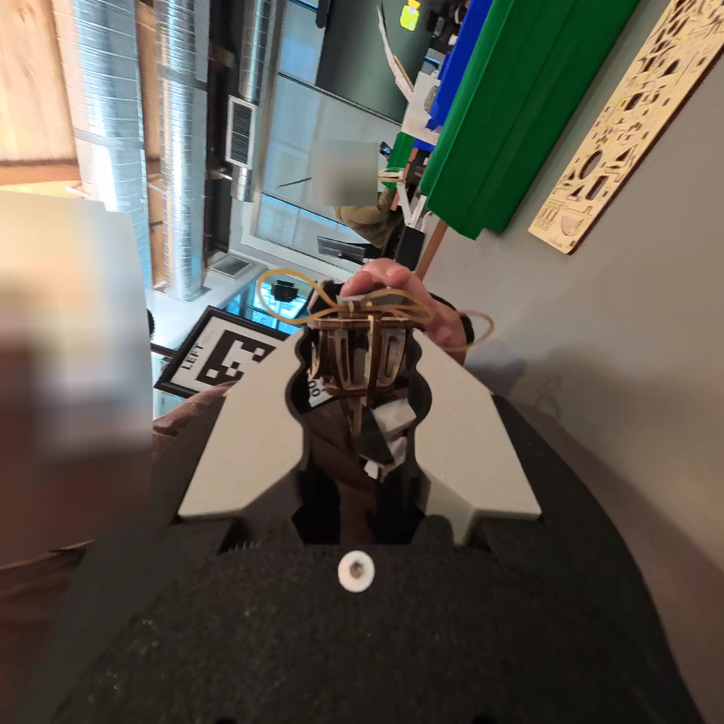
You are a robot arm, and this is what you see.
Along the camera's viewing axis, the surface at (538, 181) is thirty-three centimetres out.
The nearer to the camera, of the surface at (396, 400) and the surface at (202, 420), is the surface at (202, 420).
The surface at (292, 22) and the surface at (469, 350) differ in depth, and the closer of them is the surface at (469, 350).
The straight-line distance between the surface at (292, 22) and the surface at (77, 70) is three hundred twenty-six centimetres.
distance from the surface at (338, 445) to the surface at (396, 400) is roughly twenty-two centimetres
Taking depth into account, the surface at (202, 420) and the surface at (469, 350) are thirty-two centimetres apart.
